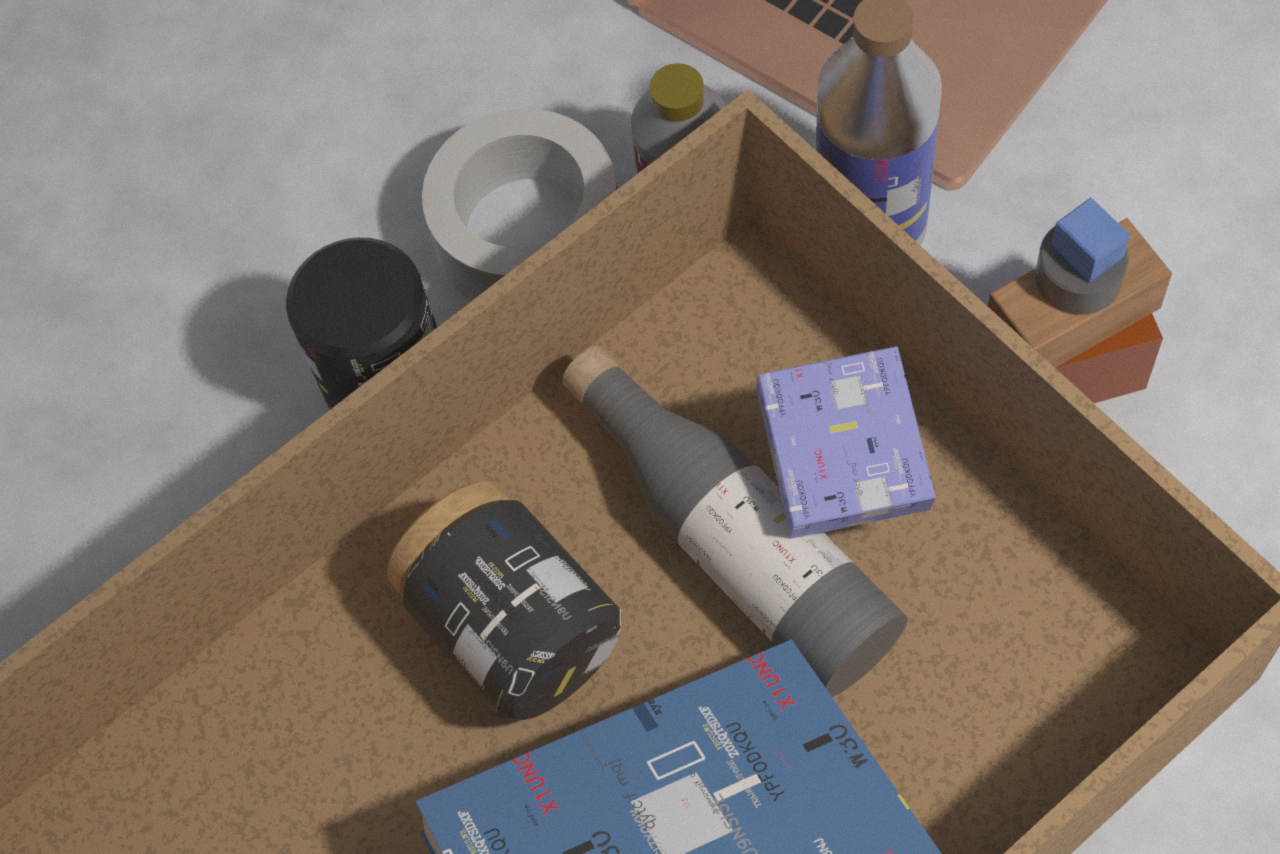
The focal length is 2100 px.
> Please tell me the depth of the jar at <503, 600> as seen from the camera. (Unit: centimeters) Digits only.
106.4
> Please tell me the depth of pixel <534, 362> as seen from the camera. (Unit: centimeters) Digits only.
118.3
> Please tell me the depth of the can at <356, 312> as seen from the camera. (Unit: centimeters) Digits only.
111.5
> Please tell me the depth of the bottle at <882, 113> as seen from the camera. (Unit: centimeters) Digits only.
109.4
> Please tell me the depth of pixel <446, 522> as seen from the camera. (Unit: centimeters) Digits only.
108.8
